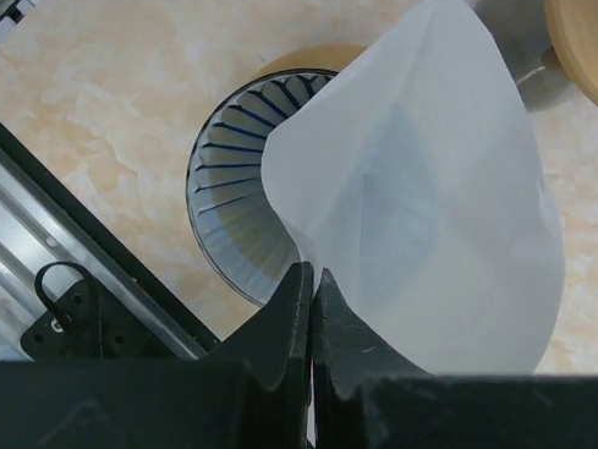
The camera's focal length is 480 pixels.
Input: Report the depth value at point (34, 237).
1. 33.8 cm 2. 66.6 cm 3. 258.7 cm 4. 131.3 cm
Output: 1
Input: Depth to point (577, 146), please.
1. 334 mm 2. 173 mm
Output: 1
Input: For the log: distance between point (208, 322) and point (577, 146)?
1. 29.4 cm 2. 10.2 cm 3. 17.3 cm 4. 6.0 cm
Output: 1
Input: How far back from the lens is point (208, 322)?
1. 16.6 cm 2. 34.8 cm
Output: 2
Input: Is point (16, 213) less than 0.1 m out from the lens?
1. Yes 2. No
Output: 2
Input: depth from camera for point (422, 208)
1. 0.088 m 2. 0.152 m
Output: 2
